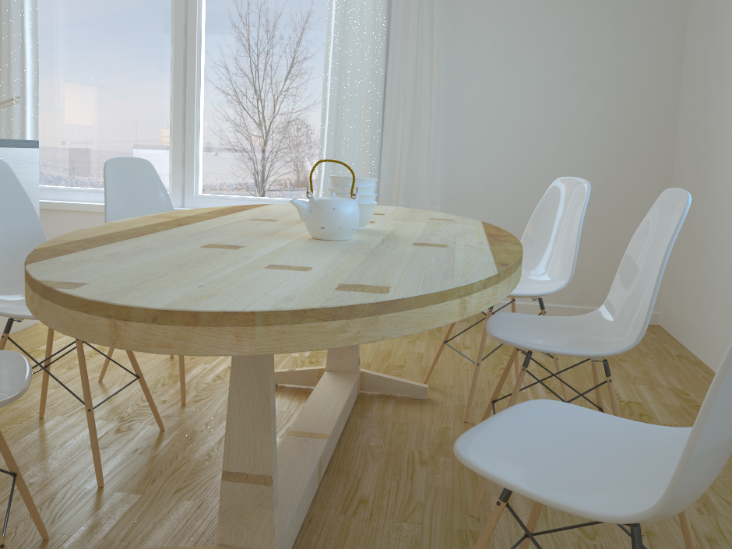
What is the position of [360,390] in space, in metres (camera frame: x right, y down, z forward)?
(-0.02, 0.46, 2.79)

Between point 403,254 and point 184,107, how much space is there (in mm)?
3329

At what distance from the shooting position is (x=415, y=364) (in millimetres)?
3224

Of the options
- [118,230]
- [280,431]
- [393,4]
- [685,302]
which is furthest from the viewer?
[393,4]

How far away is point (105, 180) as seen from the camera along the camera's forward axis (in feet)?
8.93

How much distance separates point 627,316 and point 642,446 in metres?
0.80

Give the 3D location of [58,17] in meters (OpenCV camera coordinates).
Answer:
(-2.06, -1.72, 4.50)

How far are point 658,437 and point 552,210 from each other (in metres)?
1.66

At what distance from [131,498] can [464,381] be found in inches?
60.1

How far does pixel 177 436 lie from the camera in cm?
232

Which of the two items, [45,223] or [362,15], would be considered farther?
[45,223]

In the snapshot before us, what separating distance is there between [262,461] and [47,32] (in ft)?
13.5

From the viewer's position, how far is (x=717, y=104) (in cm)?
339

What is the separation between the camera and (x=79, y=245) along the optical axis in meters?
1.53

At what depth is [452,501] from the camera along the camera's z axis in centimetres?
198

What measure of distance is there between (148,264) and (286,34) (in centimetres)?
335

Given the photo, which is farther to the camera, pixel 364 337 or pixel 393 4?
pixel 393 4

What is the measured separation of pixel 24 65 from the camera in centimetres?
441

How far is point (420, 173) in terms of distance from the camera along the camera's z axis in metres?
4.18

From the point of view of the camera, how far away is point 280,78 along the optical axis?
4.37 metres

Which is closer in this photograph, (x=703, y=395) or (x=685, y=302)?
(x=703, y=395)

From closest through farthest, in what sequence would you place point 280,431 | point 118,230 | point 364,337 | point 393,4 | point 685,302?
point 364,337 < point 118,230 < point 280,431 < point 685,302 < point 393,4

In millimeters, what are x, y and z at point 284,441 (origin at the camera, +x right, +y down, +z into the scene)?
(-242, 495, 2084)
